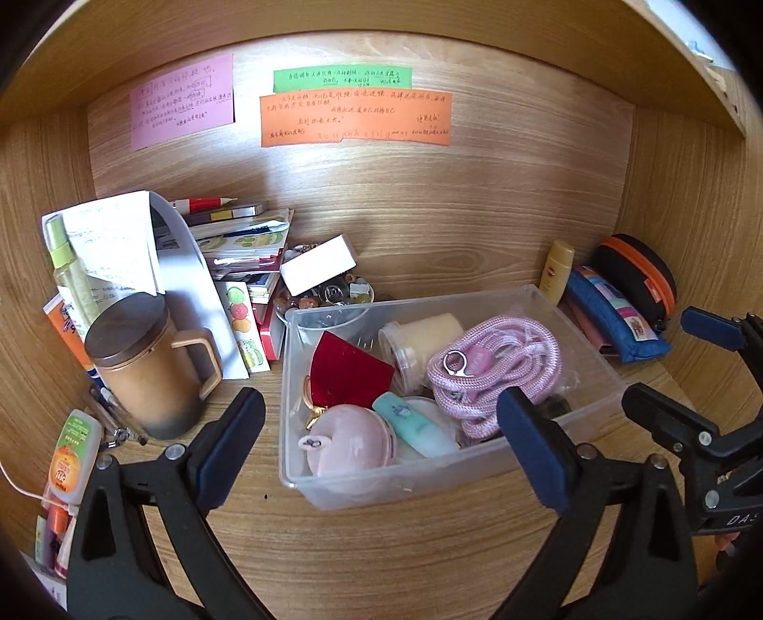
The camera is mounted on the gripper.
Input: Turn this picture upside down. Is the brown lidded mug then on the right or left of the cream jar?
a) right
b) left
Output: a
Input: Turning the photo upside down by flipping it top to bottom, on which side would the brown lidded mug appear, right or left?
a) left
b) right
Output: a
